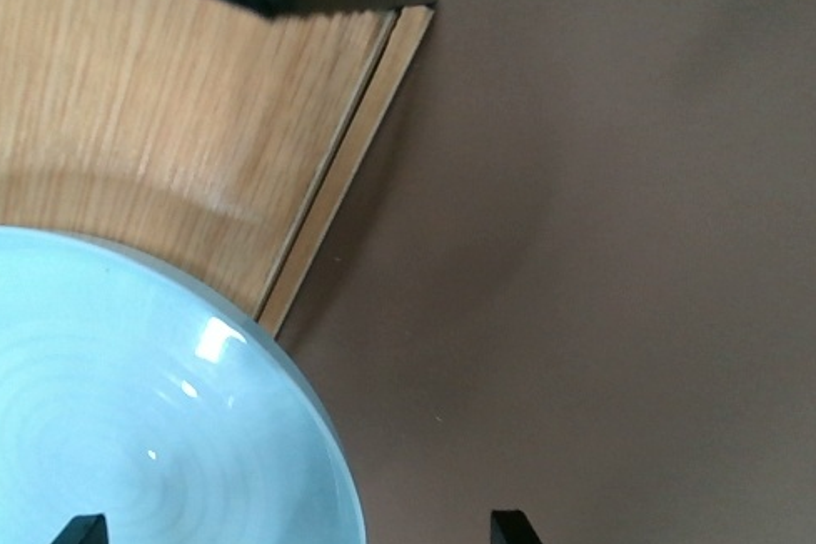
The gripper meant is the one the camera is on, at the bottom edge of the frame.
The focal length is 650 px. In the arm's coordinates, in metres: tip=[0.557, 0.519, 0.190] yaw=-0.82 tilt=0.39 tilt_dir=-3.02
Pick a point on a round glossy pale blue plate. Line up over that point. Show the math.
Round glossy pale blue plate: at (10, 381)
Spot straight below the gripper: (323, 463)
Gap right in the picture ~ -0.102 m
Gap up in the picture ~ 0.013 m
Picture right, in the arm's axes = (cos(yaw), sin(yaw)) = (cos(-0.82), sin(-0.82)) = (0.682, -0.731)
Picture up, in the arm's axes = (-sin(yaw), cos(yaw)) = (0.731, 0.682)
Move = gap right * picture right + gap up * picture up = -0.102 * (0.682, -0.731) + 0.013 * (0.731, 0.682) = (-0.060, 0.083) m
New position = tip + move = (0.557, 0.519) + (-0.060, 0.083) = (0.497, 0.602) m
Length of the move = sqrt((-0.060)**2 + 0.083**2) = 0.102 m
Already lined up (within 0.02 m)? 0.102 >= 0.02, so no
